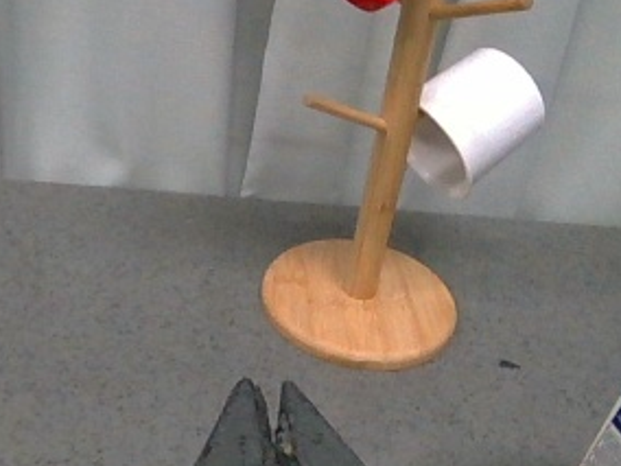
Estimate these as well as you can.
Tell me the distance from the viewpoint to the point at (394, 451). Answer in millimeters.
Maybe 494 mm.
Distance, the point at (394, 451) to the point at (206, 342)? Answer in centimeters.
The distance is about 13 cm.
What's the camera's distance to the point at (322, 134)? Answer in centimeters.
It's roughly 67 cm from the lens.
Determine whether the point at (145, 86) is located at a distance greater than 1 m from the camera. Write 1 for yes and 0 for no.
0
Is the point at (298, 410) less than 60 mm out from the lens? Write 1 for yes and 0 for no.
0
